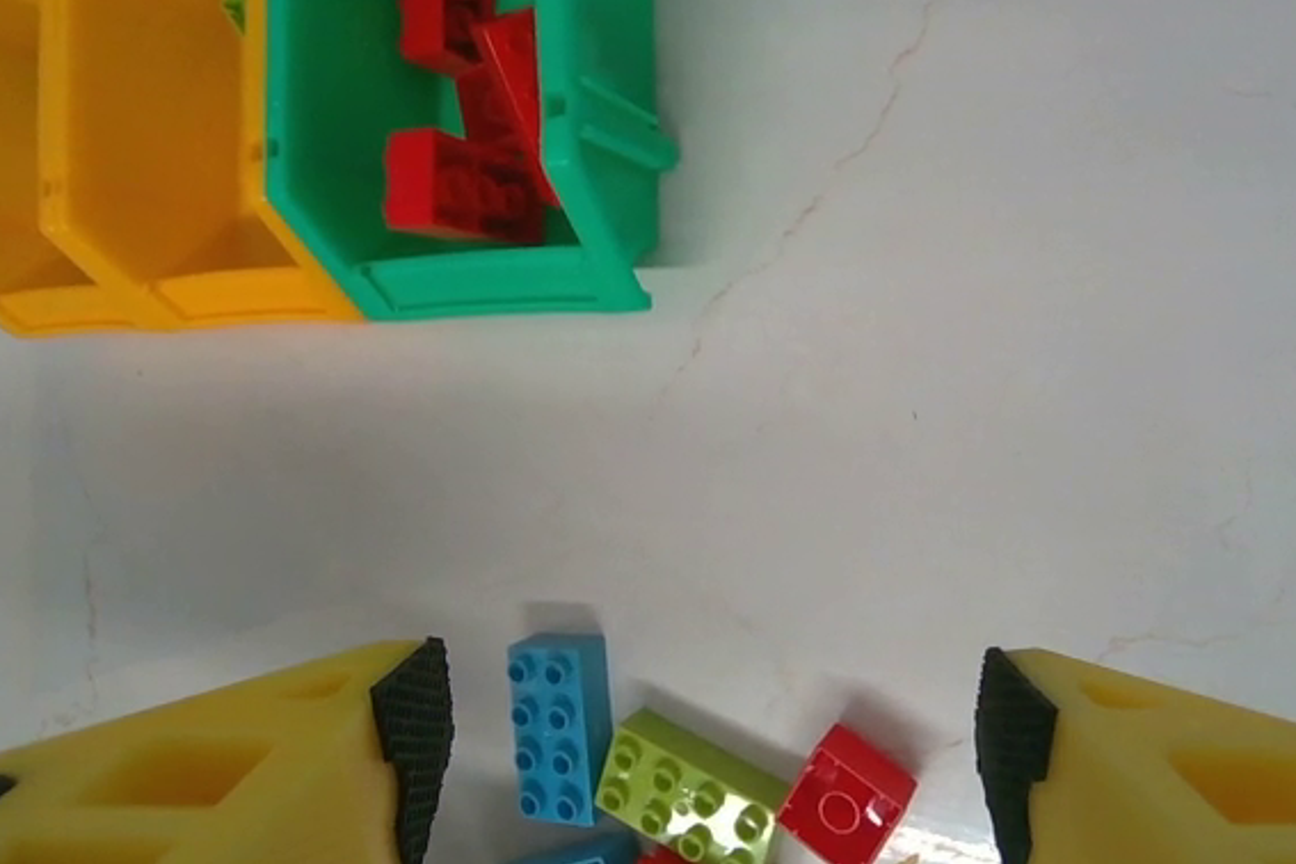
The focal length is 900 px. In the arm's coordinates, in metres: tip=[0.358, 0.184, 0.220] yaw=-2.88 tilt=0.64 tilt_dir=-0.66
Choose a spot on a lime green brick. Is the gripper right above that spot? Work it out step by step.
Lime green brick: pixel (673, 787)
Spot straight below the gripper: (979, 490)
Offset right in the picture: about -0.097 m
Offset up in the picture: about -0.101 m
Picture right, in the arm's axes = (cos(yaw), sin(yaw)) = (cos(-2.88), sin(-2.88)) = (-0.966, -0.259)
Picture up, in the arm's axes = (-sin(yaw), cos(yaw)) = (0.259, -0.966)
Move = offset right * picture right + offset up * picture up = -0.097 * (-0.966, -0.259) + (-0.101) * (0.259, -0.966) = (0.068, 0.123) m
New position = tip + move = (0.358, 0.184) + (0.068, 0.123) = (0.426, 0.307) m
Distance to move = sqrt(0.068^2 + 0.123^2) = 0.141 m
Lined up (within 0.02 m)? 0.141 >= 0.02, so no
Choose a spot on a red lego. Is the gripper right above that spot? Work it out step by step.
Red lego: pixel (846, 805)
Spot straight below the gripper: (979, 490)
Offset right in the picture: about -0.037 m
Offset up in the picture: about -0.097 m
Picture right, in the arm's axes = (cos(yaw), sin(yaw)) = (cos(-2.88), sin(-2.88)) = (-0.966, -0.259)
Picture up, in the arm's axes = (-sin(yaw), cos(yaw)) = (0.259, -0.966)
Move = offset right * picture right + offset up * picture up = -0.037 * (-0.966, -0.259) + (-0.097) * (0.259, -0.966) = (0.011, 0.103) m
New position = tip + move = (0.358, 0.184) + (0.011, 0.103) = (0.369, 0.287) m
Distance to move = sqrt(0.011^2 + 0.103^2) = 0.104 m
Lined up (within 0.02 m)? 0.104 >= 0.02, so no
